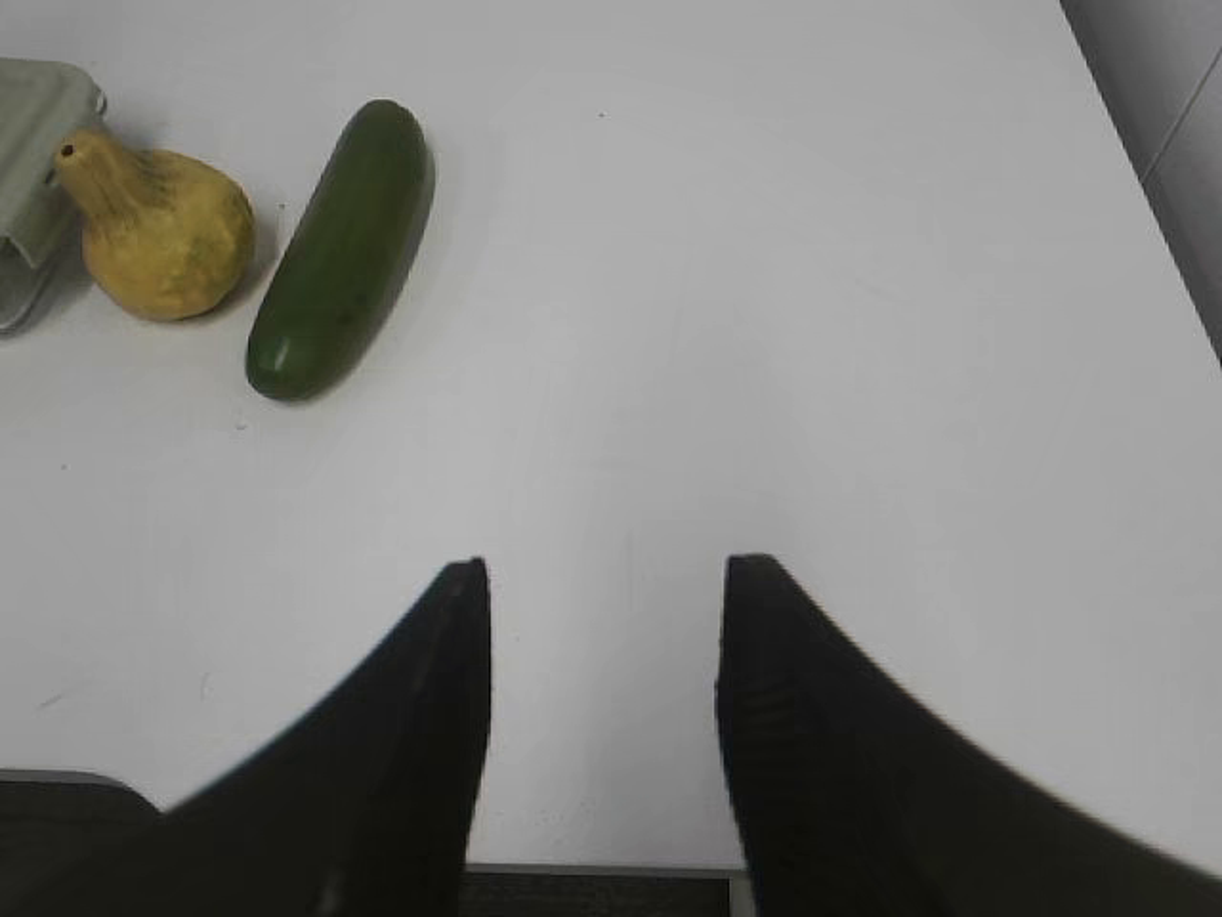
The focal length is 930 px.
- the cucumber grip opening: 5.5 centimetres.
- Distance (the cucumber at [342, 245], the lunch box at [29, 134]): 14.5 centimetres.
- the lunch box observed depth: 41.6 centimetres.
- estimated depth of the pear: 39.6 centimetres.
